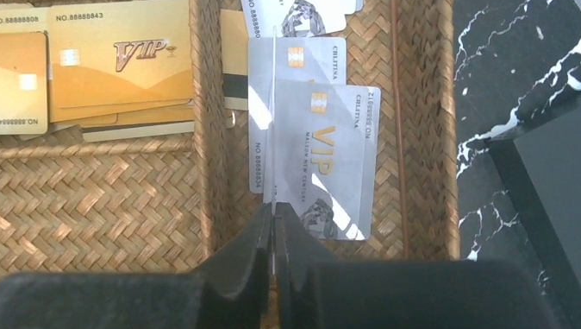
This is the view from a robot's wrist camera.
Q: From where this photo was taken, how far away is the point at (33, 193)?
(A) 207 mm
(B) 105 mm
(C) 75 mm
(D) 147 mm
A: (A) 207 mm
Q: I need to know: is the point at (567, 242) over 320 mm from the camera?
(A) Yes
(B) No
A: (B) No
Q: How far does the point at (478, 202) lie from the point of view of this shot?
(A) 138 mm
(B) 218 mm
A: (B) 218 mm
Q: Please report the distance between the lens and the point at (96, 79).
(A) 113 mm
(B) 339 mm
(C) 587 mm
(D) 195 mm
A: (D) 195 mm
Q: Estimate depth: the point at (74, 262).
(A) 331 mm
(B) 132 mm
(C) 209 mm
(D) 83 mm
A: (C) 209 mm
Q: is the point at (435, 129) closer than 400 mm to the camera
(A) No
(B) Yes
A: (B) Yes
